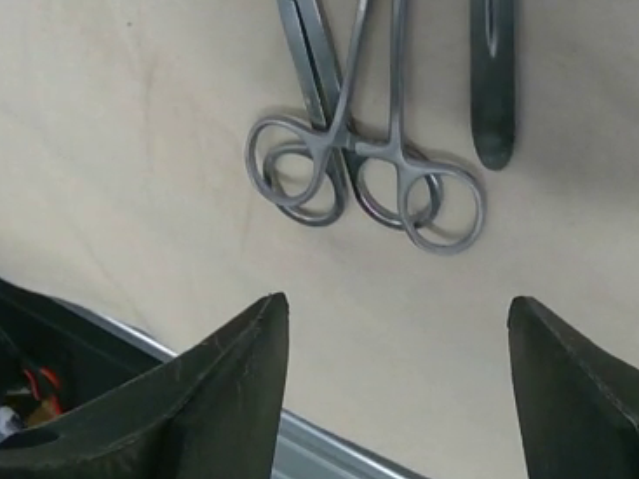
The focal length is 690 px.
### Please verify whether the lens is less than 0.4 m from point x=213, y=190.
Yes

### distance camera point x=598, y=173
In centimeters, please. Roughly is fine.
16

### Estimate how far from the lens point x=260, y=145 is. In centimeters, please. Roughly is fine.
21

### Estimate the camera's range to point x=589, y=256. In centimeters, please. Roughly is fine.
18

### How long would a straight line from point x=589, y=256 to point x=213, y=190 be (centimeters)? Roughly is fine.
12

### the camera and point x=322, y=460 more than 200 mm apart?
Yes

